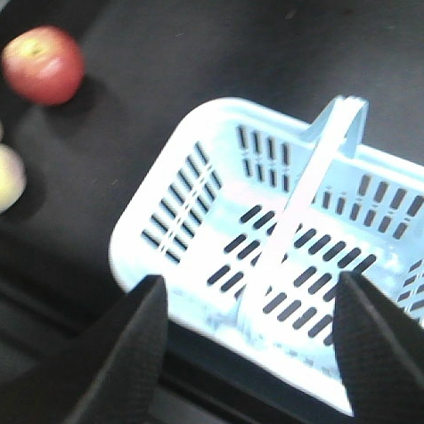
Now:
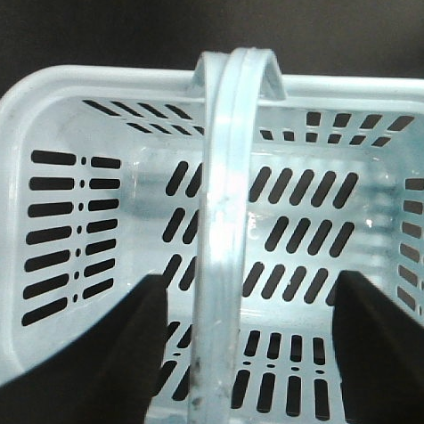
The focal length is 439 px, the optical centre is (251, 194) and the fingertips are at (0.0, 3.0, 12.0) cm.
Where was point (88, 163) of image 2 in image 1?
[211, 171]
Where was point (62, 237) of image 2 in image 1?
[179, 202]
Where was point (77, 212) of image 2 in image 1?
[191, 195]
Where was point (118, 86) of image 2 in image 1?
[264, 122]
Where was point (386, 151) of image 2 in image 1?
[400, 245]
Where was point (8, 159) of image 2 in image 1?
[186, 137]
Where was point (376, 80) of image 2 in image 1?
[412, 165]
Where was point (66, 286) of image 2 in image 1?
[164, 235]
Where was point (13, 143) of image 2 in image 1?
[193, 131]
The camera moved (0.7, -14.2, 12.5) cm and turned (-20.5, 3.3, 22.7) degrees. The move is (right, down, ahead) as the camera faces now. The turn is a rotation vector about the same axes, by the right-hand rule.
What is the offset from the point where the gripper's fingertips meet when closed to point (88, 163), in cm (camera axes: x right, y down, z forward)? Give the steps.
Match in image 1: (211, 171)
Lens distortion: small
Without the rotation = (211, 171) rotated by (20.5, -3.3, -22.7) degrees = (142, 32)
Shift in y = 32 - 163 = -131 px
Pixels from centre = 32 - 194 = -162 px
Depth = (focal length * move down - pixels from centre * move ahead) / shift = (439 * (-14.2) - (-162) * 12.5) / (-131) = (-6233.8 - (-2025)) / (-131) = -4208.8 / (-131) = 32.1 cm
Right of the camera = (x - centre x) * depth / focal length = (88 - 251) * 32.1 / 439 = -11.9 cm
Down from the camera = (y - centre y) * depth / focal length = (163 - 194) * 32.1 / 439 = -2.3 cm
Offset = (right, down, depth) - fingertips = (-11.9, -2.3, 32.1) - (0.0, 3.0, 12.0) = (-11.9, -5.3, 20.1) cm
Would the fingertips close on that exact spot? no
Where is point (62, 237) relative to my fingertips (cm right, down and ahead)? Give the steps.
Match in image 1: (179, 202)
Lens distortion: small
Without the rotation = (179, 202) rotated by (20.5, -3.3, -22.7) degrees = (126, 78)
Shift in y = 78 - 237 = -159 px
Pixels from centre = 78 - 194 = -116 px
Depth = (focal length * move down - pixels from centre * move ahead) / shift = (439 * (-14.2) - (-116) * 12.5) / (-159) = (-6233.8 - (-1450)) / (-159) = -4783.8 / (-159) = 30.1 cm
Right of the camera ≈ -12.8 cm
Down from the camera ≈ 2.9 cm
Offset = (right, down, depth) - fingertips = (-12.8, 2.9, 30.1) - (0.0, 3.0, 12.0) = (-12.8, -0.1, 18.1) cm
Would the fingertips close on that exact spot? no
